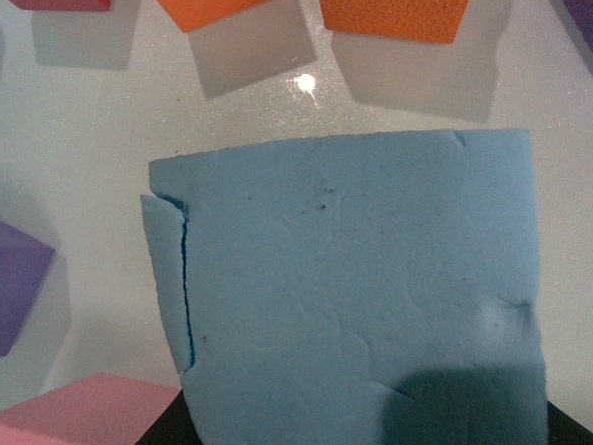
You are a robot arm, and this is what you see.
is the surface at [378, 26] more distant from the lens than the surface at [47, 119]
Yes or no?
No
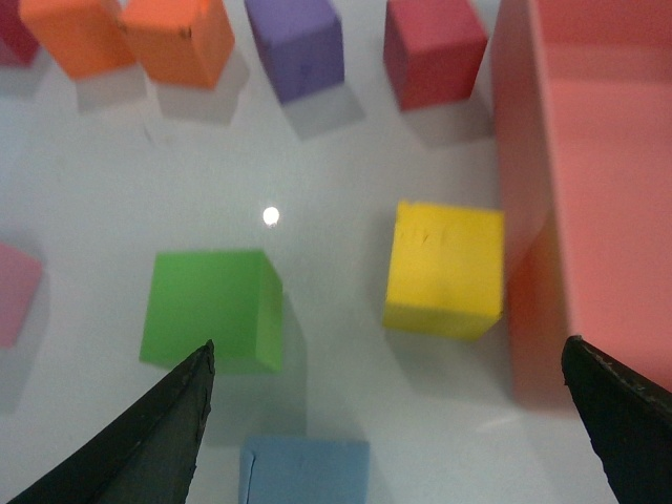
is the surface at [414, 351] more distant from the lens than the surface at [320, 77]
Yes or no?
No
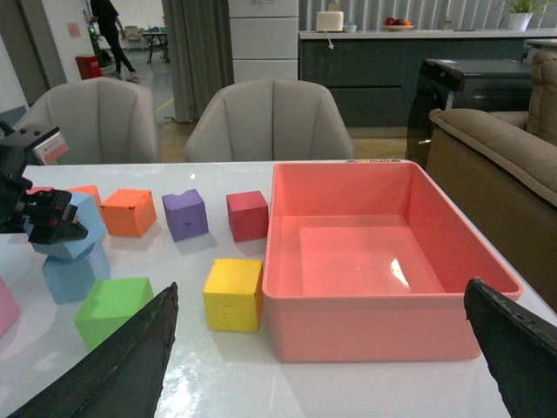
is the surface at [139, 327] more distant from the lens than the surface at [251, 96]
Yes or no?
No
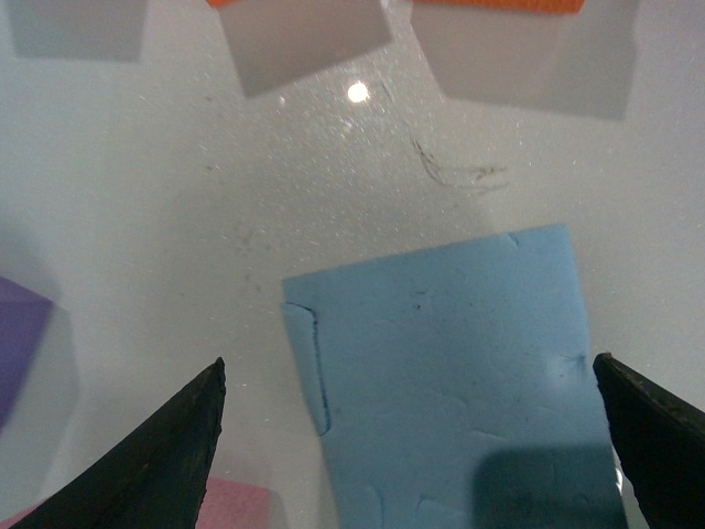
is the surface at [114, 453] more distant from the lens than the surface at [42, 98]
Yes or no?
No
